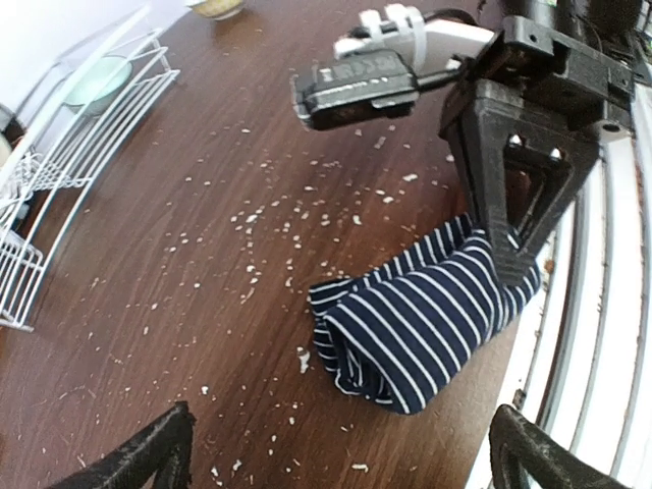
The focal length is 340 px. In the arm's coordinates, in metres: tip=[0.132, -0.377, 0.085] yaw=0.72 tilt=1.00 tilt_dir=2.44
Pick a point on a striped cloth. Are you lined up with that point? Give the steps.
Striped cloth: at (399, 328)
Going straight down, the gripper lands at: (373, 434)
Error right in the image ≈ 0.018 m
Error up in the image ≈ 0.039 m
Image right, in the arm's axes = (cos(yaw), sin(yaw)) = (cos(0.72), sin(0.72)) = (0.752, 0.659)
Image up, in the arm's axes = (-sin(yaw), cos(yaw)) = (-0.659, 0.752)
Move = error right * image right + error up * image up = 0.018 * (0.752, 0.659) + 0.039 * (-0.659, 0.752) = (-0.012, 0.041) m
Goal = tip + move = (0.132, -0.377) + (-0.012, 0.041) = (0.120, -0.336) m
Length of the move = sqrt((-0.012)^2 + 0.041^2) = 0.043 m
Lined up (within 0.02 m)? 0.043 >= 0.02, so no
